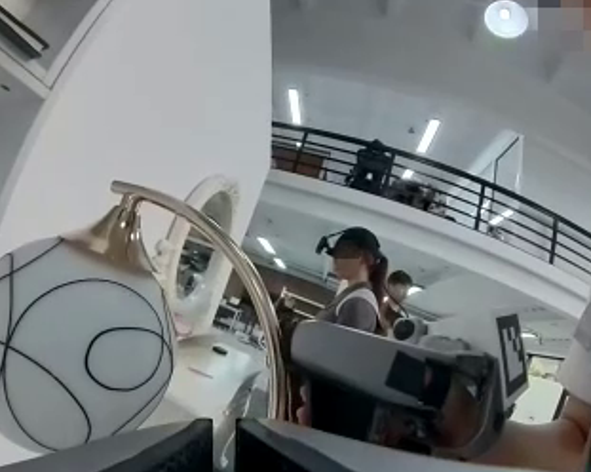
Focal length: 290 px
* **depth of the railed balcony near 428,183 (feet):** 14.5
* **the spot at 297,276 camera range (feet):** 18.8
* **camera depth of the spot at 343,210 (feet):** 12.9
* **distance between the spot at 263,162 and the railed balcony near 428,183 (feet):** 10.9
